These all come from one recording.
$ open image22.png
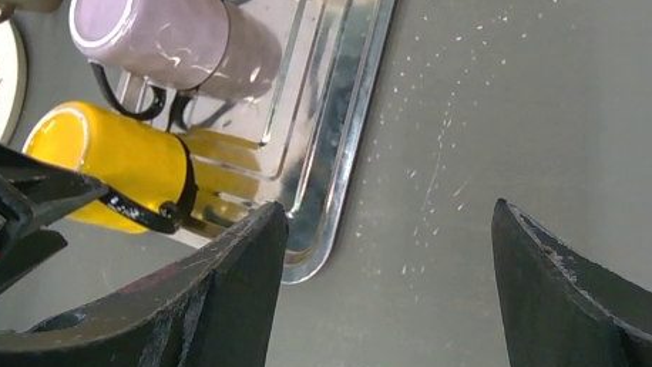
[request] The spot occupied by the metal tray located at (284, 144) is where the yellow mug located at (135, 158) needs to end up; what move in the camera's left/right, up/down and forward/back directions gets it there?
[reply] Right 10.8cm; up 1.0cm; forward 1.1cm
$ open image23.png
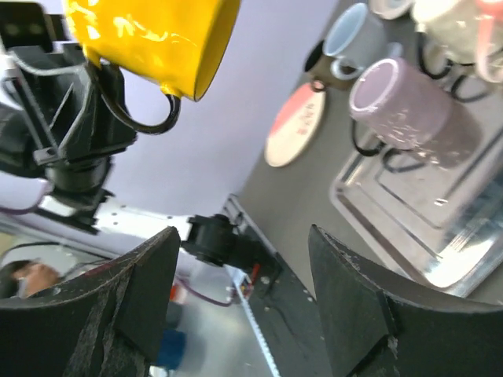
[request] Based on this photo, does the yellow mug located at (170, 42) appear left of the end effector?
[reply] Yes
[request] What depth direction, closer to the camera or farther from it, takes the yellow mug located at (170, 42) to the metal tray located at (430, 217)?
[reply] Farther
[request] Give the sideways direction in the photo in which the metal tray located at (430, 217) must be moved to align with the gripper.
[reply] Left
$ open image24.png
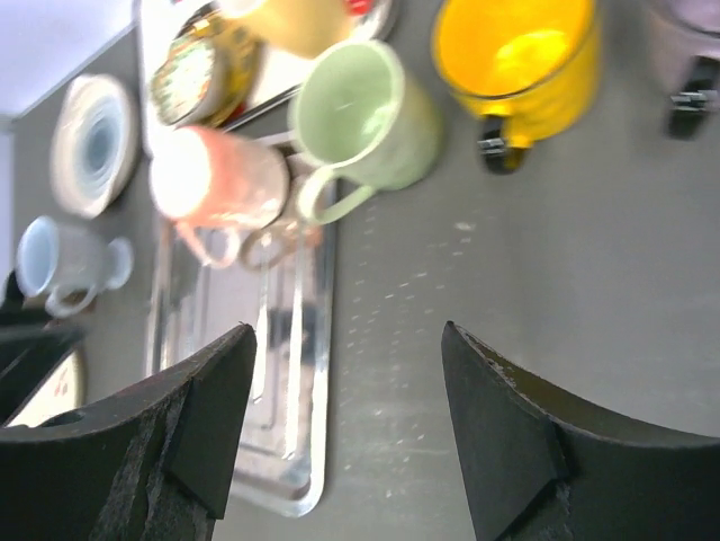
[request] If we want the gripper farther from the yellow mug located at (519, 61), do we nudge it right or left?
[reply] Left
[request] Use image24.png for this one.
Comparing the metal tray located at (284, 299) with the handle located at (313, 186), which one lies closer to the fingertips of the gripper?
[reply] The handle
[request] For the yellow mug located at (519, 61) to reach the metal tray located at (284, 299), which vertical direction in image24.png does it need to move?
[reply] Down
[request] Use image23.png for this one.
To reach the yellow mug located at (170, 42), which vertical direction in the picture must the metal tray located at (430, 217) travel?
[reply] Up
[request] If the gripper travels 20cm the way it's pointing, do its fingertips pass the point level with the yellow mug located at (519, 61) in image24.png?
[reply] No
